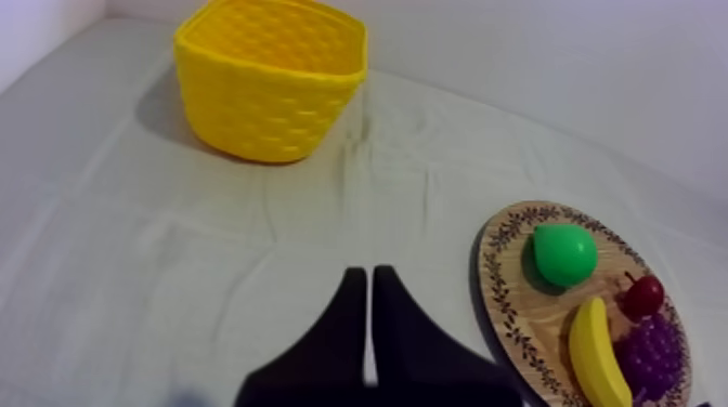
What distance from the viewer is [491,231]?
44.6cm

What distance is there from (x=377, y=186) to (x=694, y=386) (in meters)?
0.476

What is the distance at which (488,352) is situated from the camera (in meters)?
0.342

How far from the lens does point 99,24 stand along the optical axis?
0.570m

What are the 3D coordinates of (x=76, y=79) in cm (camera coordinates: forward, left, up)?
(44.8, 38.7, 17.2)

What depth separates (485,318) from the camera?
0.370 metres

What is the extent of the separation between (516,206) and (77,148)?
512mm

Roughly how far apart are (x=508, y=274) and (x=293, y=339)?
23.1 centimetres

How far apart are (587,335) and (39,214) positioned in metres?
0.524

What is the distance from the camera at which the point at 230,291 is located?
31.8 cm

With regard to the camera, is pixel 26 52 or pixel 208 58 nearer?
pixel 208 58

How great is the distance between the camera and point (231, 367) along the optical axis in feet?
0.890

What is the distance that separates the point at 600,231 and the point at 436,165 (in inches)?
10.11

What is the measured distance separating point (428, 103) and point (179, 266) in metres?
0.477

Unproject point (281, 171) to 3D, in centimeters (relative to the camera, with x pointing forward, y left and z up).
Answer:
(44.2, 8.8, 3.8)

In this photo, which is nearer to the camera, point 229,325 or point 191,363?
point 191,363

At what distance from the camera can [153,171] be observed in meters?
0.383

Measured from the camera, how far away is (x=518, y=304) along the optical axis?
38.4 cm

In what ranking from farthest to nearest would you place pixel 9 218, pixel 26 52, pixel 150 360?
pixel 26 52 > pixel 9 218 > pixel 150 360

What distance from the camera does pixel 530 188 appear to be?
0.564m

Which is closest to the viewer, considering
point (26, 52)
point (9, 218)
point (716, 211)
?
point (9, 218)

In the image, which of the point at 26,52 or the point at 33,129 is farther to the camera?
the point at 26,52

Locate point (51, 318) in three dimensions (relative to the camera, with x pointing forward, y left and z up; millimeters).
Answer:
(243, 235, -84)
